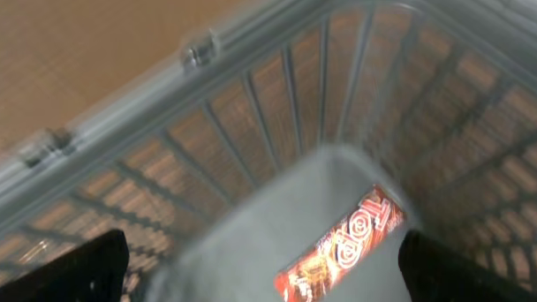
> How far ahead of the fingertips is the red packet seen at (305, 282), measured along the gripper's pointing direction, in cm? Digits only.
16.0
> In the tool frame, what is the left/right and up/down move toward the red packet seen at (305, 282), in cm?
right 5.2, then down 22.1
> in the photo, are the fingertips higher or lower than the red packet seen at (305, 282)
higher
